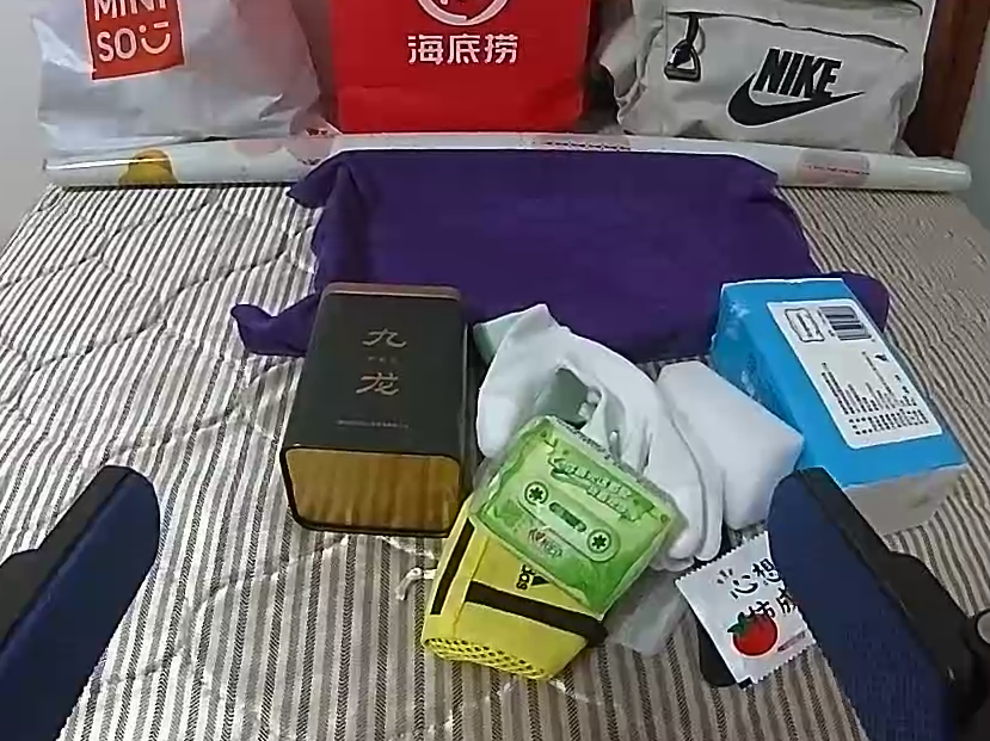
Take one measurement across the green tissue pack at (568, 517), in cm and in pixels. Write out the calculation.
Actual span ≈ 5.4 cm
Edge pixels: (532, 566), (612, 458)
Span in the image = sqrt((612 - 532)^2 + (566 - 458)^2) = 134 px
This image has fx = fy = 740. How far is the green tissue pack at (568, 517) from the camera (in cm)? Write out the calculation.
Distance = focal length * actual span / span in the image = 740 * 5.4 / 134 = 29.8 cm
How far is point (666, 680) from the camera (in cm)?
27.3
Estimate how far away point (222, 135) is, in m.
0.590
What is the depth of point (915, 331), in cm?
47.1
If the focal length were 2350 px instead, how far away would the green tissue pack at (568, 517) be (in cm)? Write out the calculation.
Distance = focal length * actual span / span in the image = 2350 * 5.4 / 134 = 94.7 cm
